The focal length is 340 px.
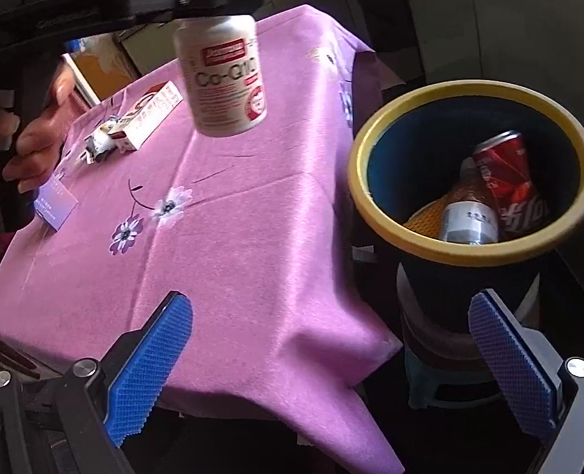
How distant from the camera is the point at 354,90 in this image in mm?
627

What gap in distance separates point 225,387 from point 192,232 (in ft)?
0.434

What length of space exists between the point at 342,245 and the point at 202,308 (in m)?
0.120

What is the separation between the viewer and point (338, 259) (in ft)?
0.842

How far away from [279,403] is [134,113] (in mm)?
426

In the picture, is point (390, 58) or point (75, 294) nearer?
point (75, 294)

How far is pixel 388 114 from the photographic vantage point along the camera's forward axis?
0.331m

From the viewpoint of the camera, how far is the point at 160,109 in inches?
17.39

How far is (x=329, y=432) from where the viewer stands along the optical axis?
0.198m

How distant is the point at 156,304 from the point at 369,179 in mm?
218

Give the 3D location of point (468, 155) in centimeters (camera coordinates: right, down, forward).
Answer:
(21.2, -9.6, 36.7)

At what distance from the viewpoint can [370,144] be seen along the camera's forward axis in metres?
0.325

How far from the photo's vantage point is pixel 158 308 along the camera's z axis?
10.2cm

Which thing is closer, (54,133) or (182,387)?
(54,133)

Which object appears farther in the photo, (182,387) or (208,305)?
(208,305)

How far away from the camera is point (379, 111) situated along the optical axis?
33.3 centimetres

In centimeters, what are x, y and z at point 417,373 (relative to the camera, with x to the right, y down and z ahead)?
(21.7, 24.9, 54.9)

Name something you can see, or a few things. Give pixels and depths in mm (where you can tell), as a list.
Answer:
- yellow-rimmed dark bin [474, 175]
- red can [510, 180]: 288 mm
- bottle [469, 219]: 310 mm
- pink flowered tablecloth [241, 236]: 243 mm
- crumpled wrapper [99, 141]: 445 mm
